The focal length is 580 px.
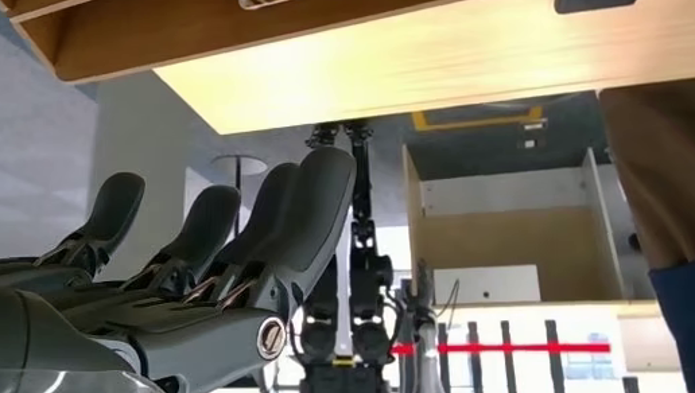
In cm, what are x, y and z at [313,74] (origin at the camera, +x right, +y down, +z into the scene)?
(-3.0, -10.3, 48.7)

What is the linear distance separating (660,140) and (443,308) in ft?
5.359

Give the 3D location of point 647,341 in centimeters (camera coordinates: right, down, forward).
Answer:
(108.7, 52.9, 228.2)

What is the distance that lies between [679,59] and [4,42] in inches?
63.88

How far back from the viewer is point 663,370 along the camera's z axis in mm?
2240

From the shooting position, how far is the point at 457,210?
272.7 cm

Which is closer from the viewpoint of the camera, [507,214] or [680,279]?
[680,279]

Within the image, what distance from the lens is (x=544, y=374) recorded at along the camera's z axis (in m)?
3.487

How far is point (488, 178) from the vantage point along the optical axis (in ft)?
8.978

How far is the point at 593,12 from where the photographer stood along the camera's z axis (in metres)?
0.425

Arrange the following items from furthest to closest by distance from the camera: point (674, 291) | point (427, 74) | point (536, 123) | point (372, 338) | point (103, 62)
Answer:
point (536, 123), point (372, 338), point (674, 291), point (427, 74), point (103, 62)

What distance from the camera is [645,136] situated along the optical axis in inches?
23.62

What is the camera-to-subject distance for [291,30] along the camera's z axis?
0.194m

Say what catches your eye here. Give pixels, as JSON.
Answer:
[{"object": "holder", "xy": [287, 14]}]

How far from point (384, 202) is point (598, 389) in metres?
1.699

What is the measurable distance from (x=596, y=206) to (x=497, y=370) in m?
1.464

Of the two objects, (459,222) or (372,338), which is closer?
(372,338)

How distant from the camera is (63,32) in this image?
0.223 metres
